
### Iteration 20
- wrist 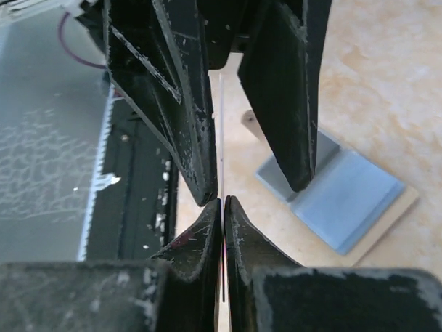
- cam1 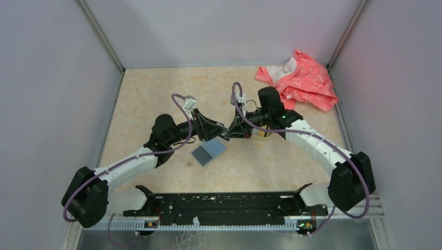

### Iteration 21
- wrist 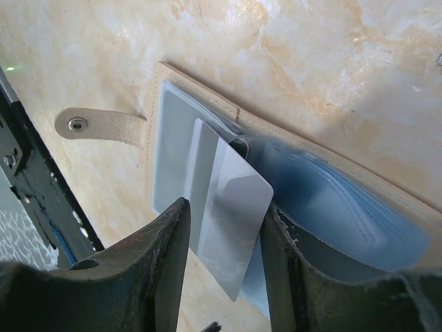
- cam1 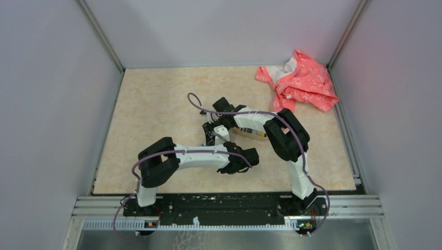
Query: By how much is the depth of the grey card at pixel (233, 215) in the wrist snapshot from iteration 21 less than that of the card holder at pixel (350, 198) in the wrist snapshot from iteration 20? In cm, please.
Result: 17.6 cm
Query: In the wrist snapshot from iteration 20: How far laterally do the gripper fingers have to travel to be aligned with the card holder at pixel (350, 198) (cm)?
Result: right 12.5 cm
